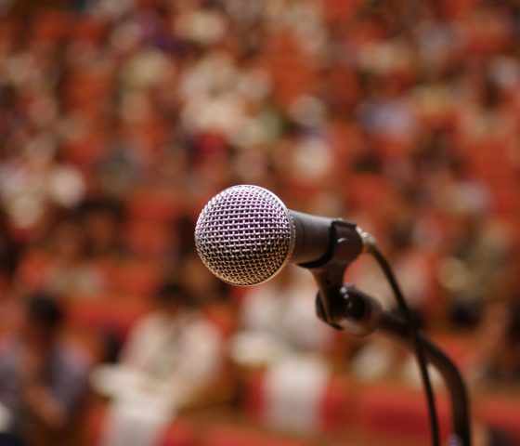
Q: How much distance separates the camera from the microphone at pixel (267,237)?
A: 52.9 cm
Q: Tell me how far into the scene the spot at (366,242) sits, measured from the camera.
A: 58.3 cm
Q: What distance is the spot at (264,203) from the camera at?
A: 53.6 cm
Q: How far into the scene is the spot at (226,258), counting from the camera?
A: 53.1 cm
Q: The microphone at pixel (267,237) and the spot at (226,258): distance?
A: 2.5 cm
